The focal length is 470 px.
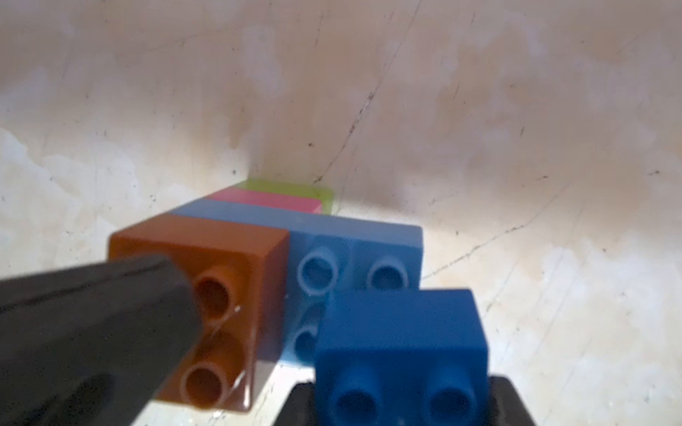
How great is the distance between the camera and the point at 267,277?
0.326 feet

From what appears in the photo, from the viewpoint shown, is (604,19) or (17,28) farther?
(17,28)

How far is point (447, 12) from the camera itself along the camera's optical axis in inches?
6.06

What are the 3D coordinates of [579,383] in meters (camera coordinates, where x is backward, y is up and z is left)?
(-0.171, -0.057, -0.088)

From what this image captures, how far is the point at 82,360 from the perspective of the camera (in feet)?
0.246

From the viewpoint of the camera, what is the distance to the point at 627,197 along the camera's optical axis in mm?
157

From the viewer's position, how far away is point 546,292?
16.6 centimetres

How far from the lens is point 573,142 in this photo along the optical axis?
6.13 inches

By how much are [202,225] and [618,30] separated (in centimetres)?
14.5

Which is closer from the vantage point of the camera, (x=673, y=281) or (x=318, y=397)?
(x=318, y=397)

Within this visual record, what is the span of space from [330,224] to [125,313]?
0.173 ft

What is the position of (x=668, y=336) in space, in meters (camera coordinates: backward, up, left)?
(-0.163, -0.042, -0.119)

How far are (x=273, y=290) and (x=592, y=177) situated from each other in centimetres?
11.9

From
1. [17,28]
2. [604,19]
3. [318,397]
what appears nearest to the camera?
[318,397]

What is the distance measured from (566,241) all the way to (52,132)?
189 millimetres

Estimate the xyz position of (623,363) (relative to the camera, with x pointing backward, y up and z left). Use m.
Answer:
(-0.167, -0.051, -0.103)

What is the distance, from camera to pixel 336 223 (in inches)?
4.82

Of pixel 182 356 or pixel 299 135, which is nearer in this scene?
pixel 182 356

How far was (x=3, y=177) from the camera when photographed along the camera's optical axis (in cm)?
18.7

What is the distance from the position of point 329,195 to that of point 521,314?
0.080 m

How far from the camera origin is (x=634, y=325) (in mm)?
164

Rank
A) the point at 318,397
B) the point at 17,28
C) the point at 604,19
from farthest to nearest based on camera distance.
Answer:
1. the point at 17,28
2. the point at 604,19
3. the point at 318,397

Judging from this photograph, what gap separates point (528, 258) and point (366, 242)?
0.272ft
